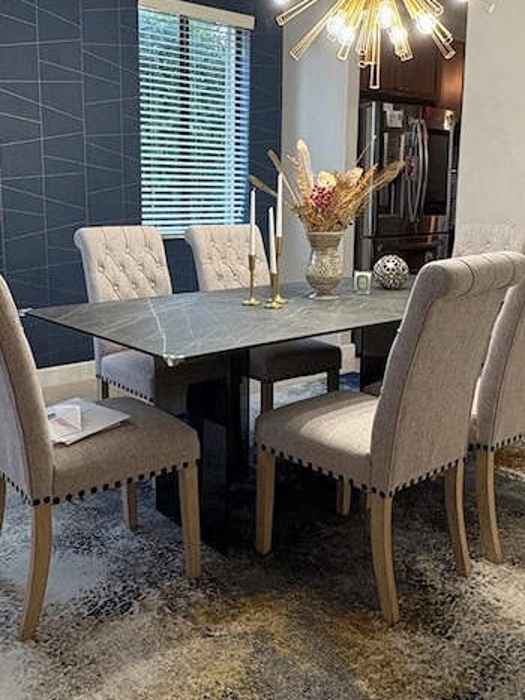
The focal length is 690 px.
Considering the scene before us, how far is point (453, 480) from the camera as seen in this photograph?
7.15 feet

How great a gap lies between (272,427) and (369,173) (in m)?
1.17

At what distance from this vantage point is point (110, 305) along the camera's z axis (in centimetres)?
266

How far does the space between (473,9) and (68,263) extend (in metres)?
2.85

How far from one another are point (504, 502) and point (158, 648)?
1544mm

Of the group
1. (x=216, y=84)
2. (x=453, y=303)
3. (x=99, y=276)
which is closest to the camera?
(x=453, y=303)

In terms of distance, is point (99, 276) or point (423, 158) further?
point (423, 158)

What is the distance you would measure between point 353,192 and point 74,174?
2.13 meters

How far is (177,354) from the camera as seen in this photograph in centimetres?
188

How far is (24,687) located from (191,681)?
411 mm

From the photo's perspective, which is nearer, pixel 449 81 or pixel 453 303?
pixel 453 303

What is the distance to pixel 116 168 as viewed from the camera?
435 centimetres

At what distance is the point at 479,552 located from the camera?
2.41 metres

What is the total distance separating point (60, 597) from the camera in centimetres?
211

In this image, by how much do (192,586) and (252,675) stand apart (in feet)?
1.40

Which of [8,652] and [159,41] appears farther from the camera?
[159,41]

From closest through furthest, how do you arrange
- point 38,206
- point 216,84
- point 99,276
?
1. point 99,276
2. point 38,206
3. point 216,84

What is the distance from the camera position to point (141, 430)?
6.79 ft

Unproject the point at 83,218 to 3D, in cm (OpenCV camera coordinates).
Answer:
(-113, -84, 426)

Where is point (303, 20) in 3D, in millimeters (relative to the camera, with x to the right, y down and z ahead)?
(309, -2488, 5013)

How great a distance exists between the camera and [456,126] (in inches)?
237

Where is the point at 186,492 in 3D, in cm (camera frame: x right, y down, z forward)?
(-24, 44, 216)

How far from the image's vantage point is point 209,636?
194 centimetres
